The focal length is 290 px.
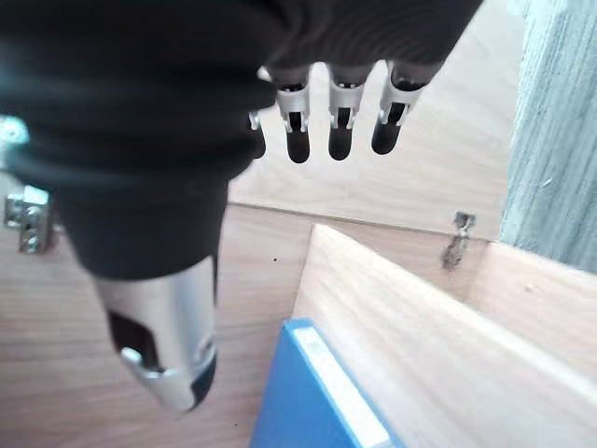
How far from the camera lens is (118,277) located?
0.063m

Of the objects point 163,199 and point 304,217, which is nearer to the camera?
point 163,199

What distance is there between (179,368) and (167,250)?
3.3 centimetres

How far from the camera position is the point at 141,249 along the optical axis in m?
0.061

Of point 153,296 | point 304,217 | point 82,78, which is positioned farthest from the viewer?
point 304,217

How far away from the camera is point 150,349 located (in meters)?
0.071

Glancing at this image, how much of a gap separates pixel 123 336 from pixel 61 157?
0.042 meters

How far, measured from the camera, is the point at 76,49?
4.2 centimetres

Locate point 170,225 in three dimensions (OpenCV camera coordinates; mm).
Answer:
(-23, -3, 60)

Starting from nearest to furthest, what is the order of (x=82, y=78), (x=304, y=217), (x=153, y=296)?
(x=82, y=78)
(x=153, y=296)
(x=304, y=217)

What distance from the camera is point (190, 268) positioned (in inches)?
2.64

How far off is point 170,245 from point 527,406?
17.1 centimetres

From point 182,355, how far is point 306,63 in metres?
0.079

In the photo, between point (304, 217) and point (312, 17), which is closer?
point (312, 17)

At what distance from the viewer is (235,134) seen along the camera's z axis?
0.061 meters

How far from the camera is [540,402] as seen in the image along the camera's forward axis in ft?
0.425

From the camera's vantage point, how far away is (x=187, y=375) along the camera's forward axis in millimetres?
77

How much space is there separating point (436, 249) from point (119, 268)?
0.515 meters

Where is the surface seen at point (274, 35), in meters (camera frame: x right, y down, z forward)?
(-0.002, -0.036, 0.053)

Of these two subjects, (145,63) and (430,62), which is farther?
(430,62)

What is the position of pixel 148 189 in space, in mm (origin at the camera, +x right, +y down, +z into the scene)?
(-25, -9, 54)

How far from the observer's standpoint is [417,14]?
0.062m
